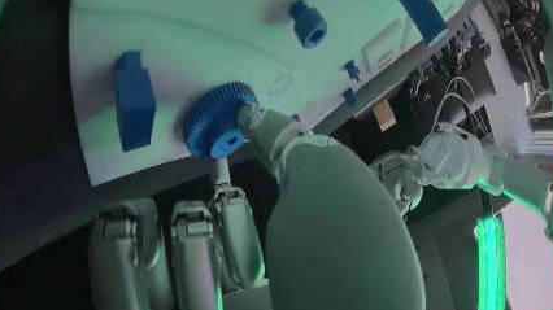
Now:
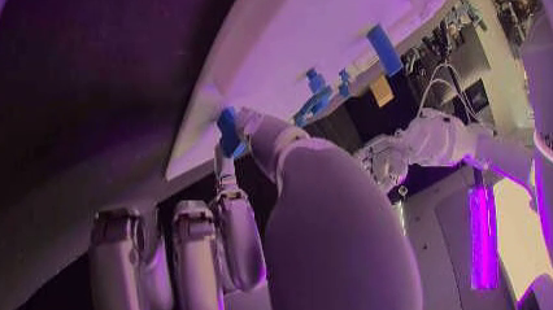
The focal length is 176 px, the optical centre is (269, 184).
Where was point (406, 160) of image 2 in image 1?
[421, 180]
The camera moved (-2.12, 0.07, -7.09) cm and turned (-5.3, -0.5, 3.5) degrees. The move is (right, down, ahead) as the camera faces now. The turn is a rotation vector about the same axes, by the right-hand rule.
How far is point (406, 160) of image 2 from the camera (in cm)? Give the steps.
Match in image 1: (421, 180)
Lens distortion: too large to triangulate
Estimated depth ≈ 32.9 cm
